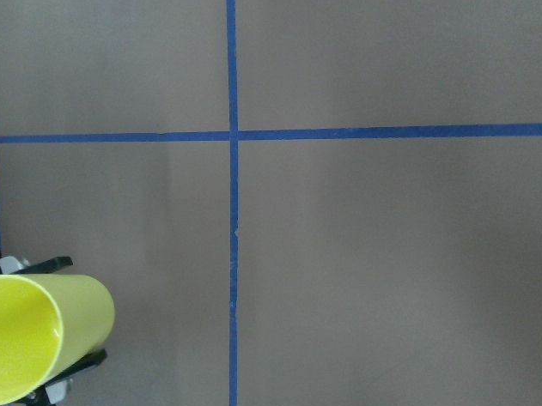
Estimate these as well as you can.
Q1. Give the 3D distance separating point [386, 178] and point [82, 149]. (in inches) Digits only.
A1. 14.8

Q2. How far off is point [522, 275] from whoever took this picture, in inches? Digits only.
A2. 12.8

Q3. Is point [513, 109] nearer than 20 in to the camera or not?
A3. yes

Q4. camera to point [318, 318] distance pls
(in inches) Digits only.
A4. 15.8

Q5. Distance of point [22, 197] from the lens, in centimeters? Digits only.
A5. 54.2

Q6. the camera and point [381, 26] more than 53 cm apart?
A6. no

